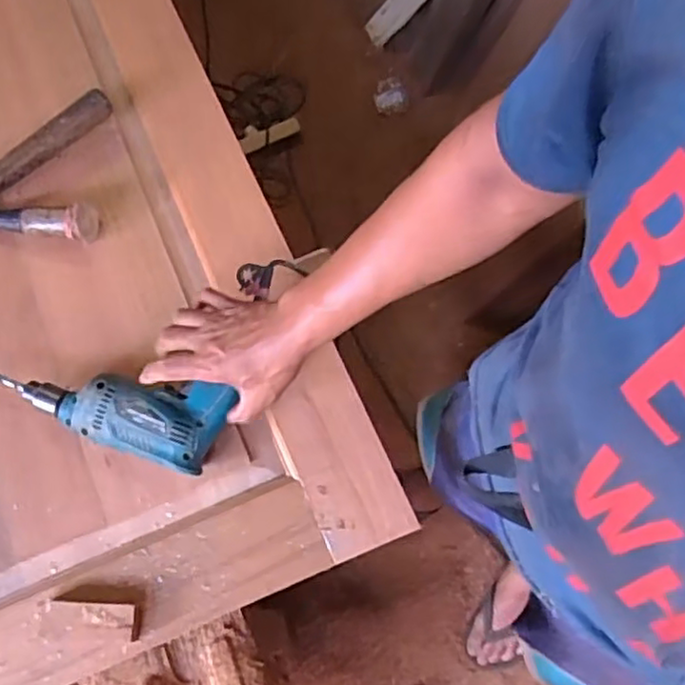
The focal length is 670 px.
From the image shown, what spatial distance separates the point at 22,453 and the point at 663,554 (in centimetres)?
64.2

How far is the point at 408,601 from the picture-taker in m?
1.328

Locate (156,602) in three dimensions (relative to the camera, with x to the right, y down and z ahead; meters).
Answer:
(-0.190, 0.264, 0.678)

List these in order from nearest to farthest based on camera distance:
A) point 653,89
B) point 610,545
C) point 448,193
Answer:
point 653,89, point 610,545, point 448,193

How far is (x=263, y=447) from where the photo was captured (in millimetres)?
739

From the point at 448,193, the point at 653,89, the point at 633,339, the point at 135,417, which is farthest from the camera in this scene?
the point at 135,417

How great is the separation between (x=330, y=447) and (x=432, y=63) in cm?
136.5

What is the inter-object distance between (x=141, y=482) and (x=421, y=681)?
85.4 cm

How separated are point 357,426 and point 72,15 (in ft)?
2.346

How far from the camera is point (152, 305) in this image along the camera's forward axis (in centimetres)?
77.3

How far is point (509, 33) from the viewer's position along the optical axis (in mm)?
1700

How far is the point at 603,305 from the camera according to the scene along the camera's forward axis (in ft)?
1.038

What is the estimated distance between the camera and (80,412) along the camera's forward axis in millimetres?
697

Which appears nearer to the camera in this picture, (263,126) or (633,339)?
(633,339)

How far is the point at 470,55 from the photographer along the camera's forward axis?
173.3 cm

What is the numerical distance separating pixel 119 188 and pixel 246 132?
0.943 meters

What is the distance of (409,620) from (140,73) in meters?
1.079

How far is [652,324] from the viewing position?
0.285 m

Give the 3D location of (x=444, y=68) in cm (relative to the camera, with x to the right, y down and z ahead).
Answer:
(25.7, -70.2, 173.7)

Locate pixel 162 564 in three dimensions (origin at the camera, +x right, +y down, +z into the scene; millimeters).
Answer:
(-188, 230, 691)

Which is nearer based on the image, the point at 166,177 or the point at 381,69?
the point at 166,177

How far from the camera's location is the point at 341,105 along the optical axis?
1834 millimetres

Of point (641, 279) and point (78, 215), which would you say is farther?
point (78, 215)
